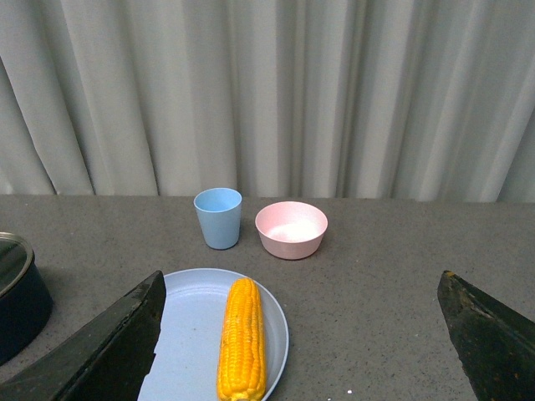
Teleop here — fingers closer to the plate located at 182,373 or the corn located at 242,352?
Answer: the corn
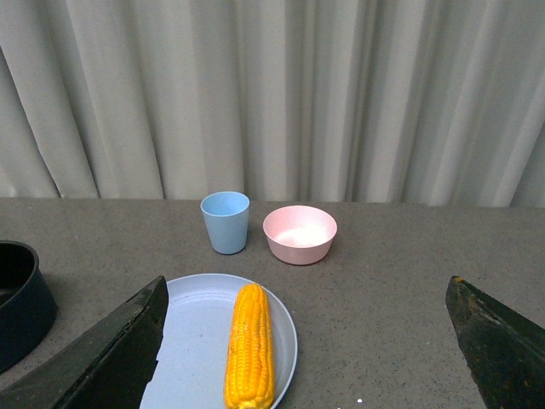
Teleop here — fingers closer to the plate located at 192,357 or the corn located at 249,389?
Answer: the corn
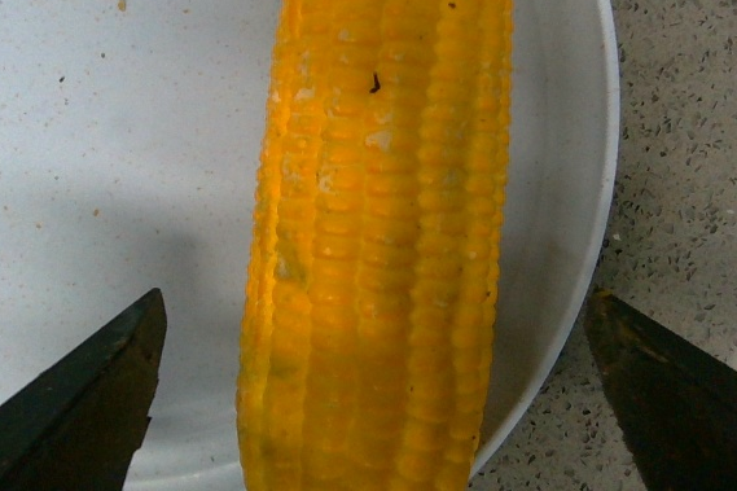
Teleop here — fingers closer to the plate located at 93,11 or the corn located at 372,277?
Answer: the corn
